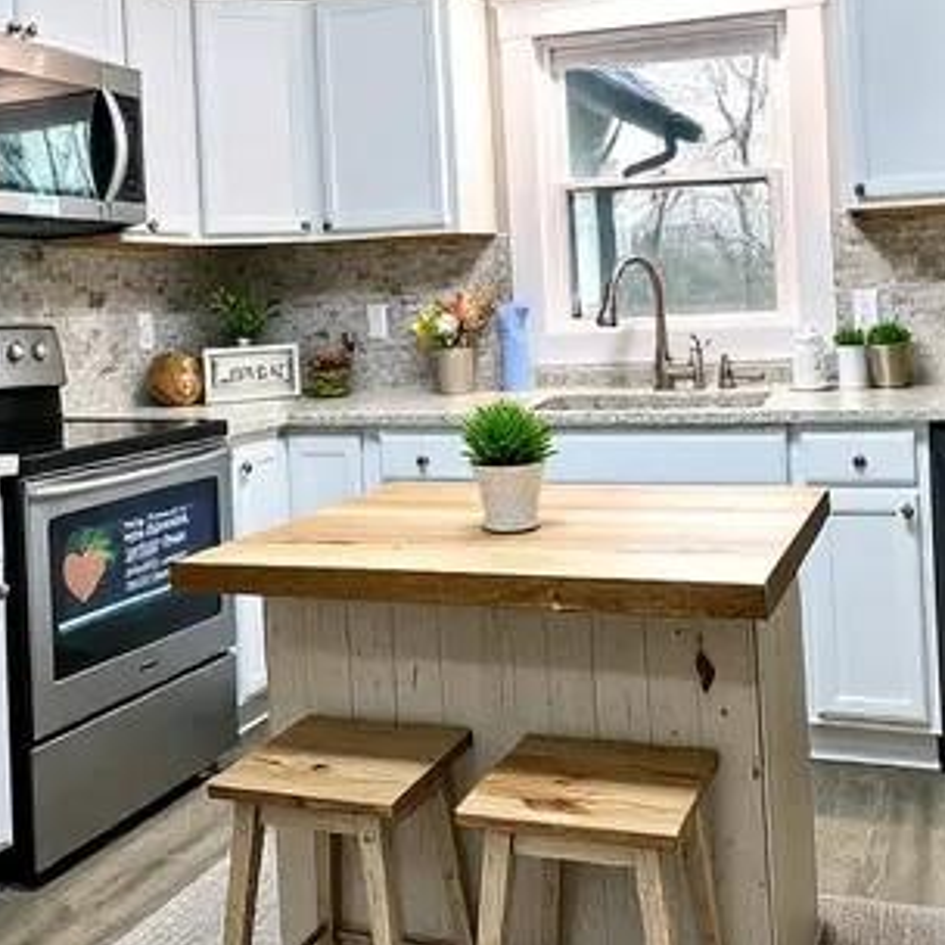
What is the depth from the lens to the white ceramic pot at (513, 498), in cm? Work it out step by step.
Opposite edges: (509, 465), (509, 534)
True size across the line of sight ~ 10.9 cm
Apparent size = 534 - 465 = 69 px
Focal length ~ 1190 px
Distance = focal length * true size / apparent size = 1190 * 10.9 / 69 = 188.0 cm
